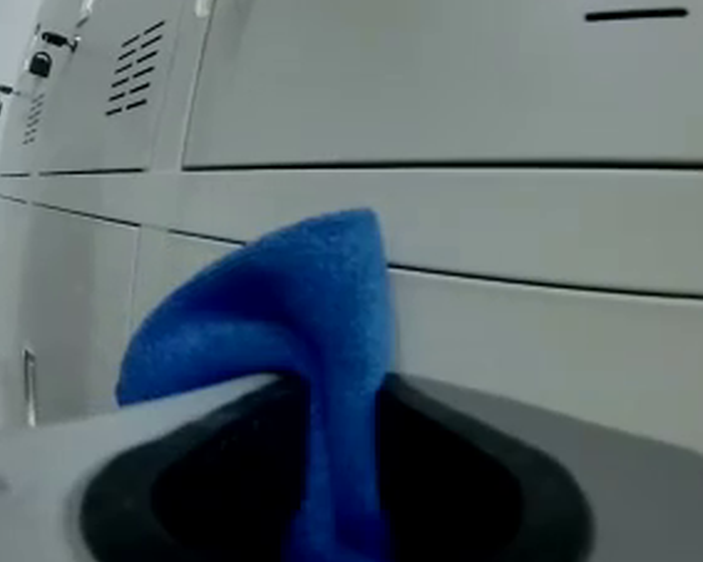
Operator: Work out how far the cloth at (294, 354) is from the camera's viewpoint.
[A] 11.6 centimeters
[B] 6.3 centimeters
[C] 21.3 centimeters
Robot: A
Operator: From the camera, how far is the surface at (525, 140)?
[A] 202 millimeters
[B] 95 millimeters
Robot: B
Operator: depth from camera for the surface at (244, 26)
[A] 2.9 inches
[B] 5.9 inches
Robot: B
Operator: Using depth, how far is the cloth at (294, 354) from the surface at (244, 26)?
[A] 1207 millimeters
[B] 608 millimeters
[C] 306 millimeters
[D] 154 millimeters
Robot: D
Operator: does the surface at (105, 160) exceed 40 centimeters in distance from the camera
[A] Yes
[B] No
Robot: B
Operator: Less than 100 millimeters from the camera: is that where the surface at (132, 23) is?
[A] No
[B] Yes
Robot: A
